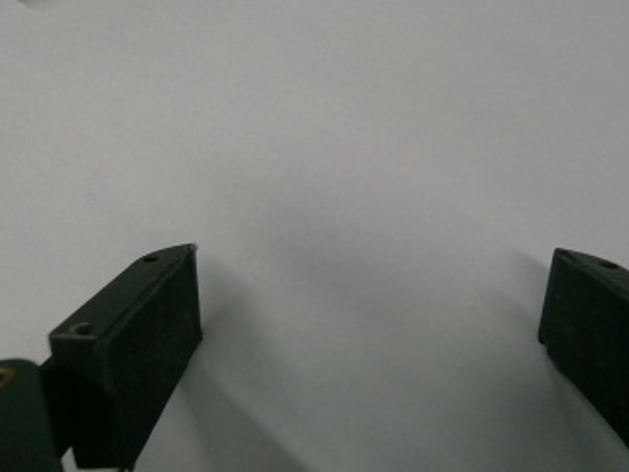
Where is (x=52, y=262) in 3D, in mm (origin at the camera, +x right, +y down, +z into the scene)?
(-69, 7, 115)

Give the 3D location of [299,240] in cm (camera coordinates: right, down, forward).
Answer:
(-0.4, 0.1, 11.5)

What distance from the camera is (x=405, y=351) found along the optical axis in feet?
0.330

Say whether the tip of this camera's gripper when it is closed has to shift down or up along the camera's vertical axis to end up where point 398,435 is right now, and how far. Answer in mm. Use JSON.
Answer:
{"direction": "down", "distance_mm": 37}

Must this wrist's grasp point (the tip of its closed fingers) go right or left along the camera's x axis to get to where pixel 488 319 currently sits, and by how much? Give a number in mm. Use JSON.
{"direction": "right", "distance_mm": 30}

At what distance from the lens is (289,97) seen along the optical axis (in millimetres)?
139

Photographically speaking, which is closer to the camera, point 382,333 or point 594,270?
point 594,270

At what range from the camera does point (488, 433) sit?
0.092 m

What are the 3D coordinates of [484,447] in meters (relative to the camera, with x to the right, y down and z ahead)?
(0.037, 0.046, 0.091)

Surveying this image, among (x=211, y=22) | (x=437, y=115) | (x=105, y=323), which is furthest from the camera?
(x=211, y=22)

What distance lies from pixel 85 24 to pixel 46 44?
1.6cm

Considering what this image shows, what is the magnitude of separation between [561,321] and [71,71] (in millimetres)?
164

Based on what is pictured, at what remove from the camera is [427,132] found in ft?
0.427

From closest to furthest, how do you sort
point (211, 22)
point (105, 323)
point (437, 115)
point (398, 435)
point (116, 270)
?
1. point (105, 323)
2. point (398, 435)
3. point (116, 270)
4. point (437, 115)
5. point (211, 22)

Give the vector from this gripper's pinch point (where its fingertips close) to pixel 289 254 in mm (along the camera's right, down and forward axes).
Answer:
(-19, -2, 1)

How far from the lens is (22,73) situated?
0.148 m

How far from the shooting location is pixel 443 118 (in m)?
0.133

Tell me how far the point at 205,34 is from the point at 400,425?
0.469 ft

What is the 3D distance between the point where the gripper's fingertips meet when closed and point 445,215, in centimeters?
2.7

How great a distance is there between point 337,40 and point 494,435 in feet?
0.433

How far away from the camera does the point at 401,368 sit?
0.099m

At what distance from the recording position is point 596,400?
7.2 cm

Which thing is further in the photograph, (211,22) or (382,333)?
(211,22)

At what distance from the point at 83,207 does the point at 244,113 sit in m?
0.055

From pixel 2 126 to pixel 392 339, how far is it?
135 mm

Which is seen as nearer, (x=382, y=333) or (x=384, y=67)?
(x=382, y=333)

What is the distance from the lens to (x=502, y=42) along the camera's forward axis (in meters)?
0.149
